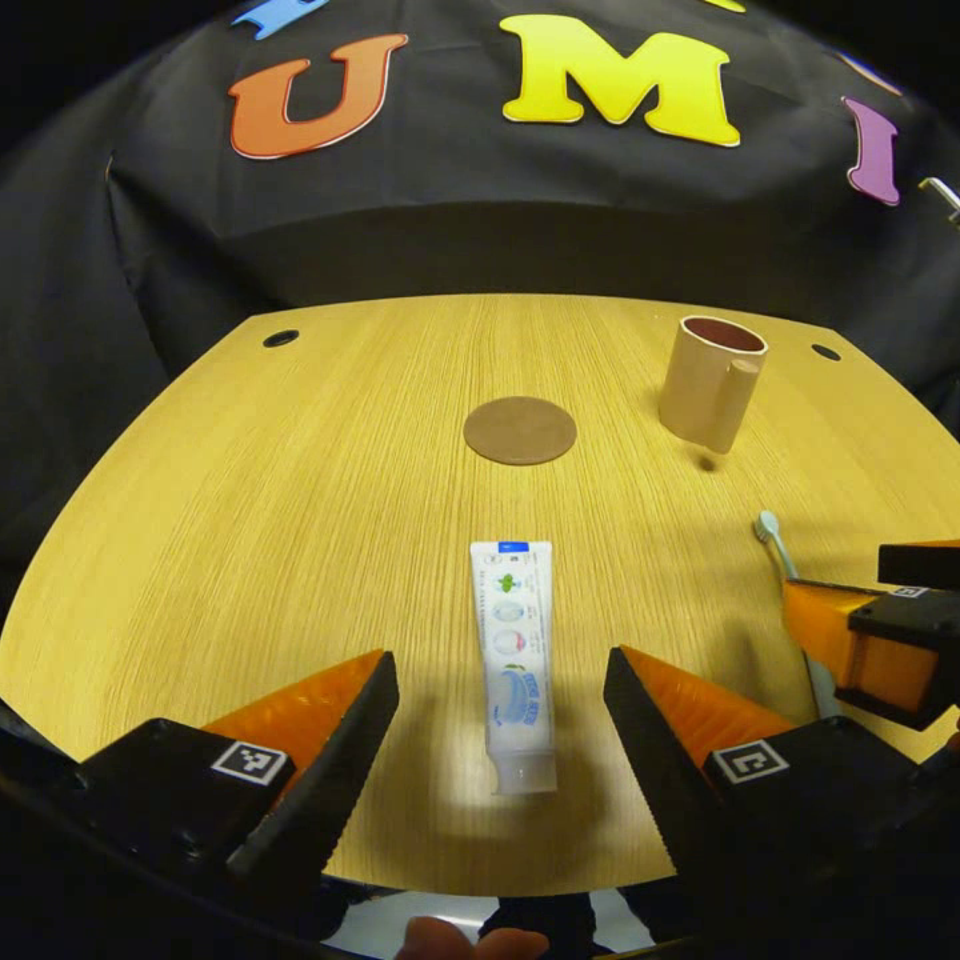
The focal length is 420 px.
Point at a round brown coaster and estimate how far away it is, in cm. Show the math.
Position in the image: (520, 430)
Edge pixels: (463, 431), (576, 431)
Apparent span = 576 − 463 = 113 px
Actual span ≈ 8.4 cm
Distance from the camera = focal length × actual span / apparent span = 420 × 8.4 / 113 = 31.2 cm
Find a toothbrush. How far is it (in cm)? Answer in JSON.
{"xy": [776, 540], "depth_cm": 22.4}
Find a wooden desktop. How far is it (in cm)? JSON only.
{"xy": [299, 534], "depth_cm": 23.7}
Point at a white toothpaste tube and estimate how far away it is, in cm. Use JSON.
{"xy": [512, 660], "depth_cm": 16.7}
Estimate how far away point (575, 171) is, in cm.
41.3
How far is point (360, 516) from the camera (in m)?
0.250
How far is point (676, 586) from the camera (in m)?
0.214
